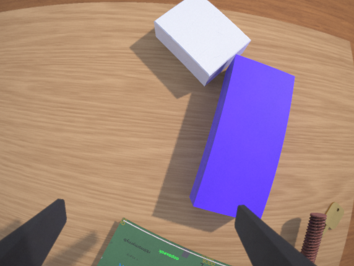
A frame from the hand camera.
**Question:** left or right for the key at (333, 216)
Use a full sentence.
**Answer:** Aligning the TCP with the key at (333, 216) requires a shift to the right.

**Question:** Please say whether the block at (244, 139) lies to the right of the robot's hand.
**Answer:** yep

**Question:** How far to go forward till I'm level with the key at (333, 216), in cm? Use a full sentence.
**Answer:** The fingertips would draw level with the key at (333, 216) after a forward move of 8.6 cm.

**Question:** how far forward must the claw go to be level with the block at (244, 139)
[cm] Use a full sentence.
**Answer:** Along where the gripper points, the separation between its tips and the block at (244, 139) is 8.1 cm.

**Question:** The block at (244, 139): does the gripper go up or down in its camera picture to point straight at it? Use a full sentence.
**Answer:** Aiming the end effector at the block at (244, 139) requires, in the camera image, a move up.

